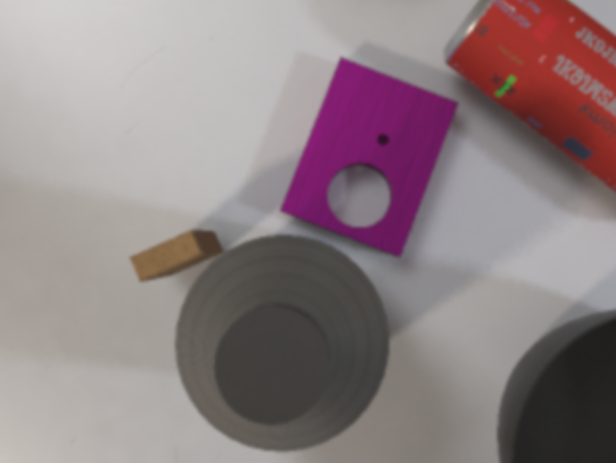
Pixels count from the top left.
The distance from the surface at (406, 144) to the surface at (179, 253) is 4.4 inches.
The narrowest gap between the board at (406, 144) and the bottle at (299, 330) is 0.2 inches.
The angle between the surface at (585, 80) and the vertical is 76°.
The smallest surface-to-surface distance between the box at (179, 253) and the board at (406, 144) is 1.2 inches.
